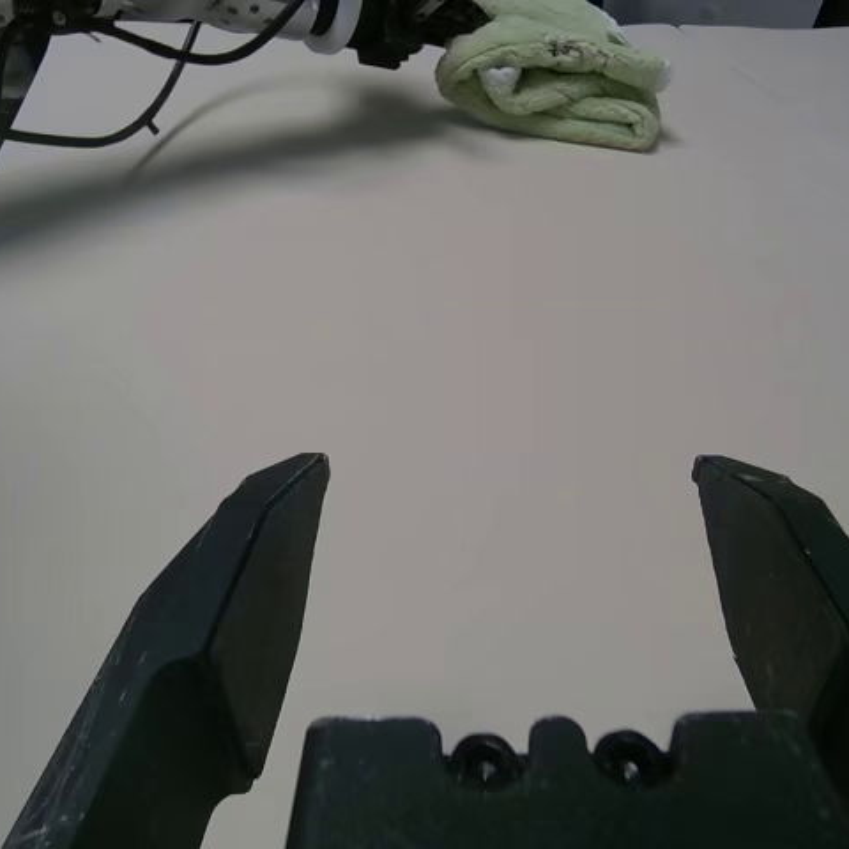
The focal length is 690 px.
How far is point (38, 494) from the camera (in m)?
0.22
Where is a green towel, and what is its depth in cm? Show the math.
Position in the image: (552, 69)
Endpoints: (446, 51), (663, 84)
Size in the image = sqrt((663 - 446)**2 + (84 - 51)**2) = 219 px
Actual size ~ 15.1 cm
Distance from the camera = focal length * actual size / size in the image = 690 * 15.1 / 219 = 47.6 cm
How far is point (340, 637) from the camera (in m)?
0.20
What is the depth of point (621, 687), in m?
0.20
